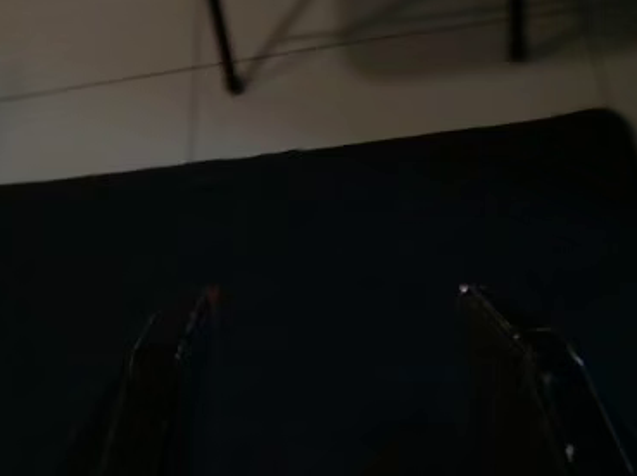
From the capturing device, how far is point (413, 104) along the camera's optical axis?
2.930 feet

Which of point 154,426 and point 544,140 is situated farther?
point 544,140

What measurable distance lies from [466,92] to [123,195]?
0.468 metres

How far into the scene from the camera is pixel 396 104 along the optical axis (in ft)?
2.942

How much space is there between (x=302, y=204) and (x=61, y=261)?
1.049ft

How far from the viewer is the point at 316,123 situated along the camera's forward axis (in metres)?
0.903

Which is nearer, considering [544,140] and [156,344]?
[156,344]

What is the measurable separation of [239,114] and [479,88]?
31.8 cm

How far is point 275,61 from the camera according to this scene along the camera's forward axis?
3.132 ft

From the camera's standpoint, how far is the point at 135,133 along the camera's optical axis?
0.943m

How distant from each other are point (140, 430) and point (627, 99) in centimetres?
90.8

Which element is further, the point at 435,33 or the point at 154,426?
the point at 435,33

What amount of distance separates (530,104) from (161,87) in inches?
19.82

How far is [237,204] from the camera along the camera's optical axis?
0.865 m

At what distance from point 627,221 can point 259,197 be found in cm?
43.5

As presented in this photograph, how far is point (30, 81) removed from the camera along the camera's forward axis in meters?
1.017

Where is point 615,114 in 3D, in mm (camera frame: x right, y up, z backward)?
(366, 152, -852)

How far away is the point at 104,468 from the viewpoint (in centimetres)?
6.7

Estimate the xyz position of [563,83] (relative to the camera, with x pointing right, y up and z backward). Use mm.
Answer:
(312, 197, -878)

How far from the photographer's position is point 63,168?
0.938 meters

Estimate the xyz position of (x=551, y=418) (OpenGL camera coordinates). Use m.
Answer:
(0.025, -0.019, -0.075)
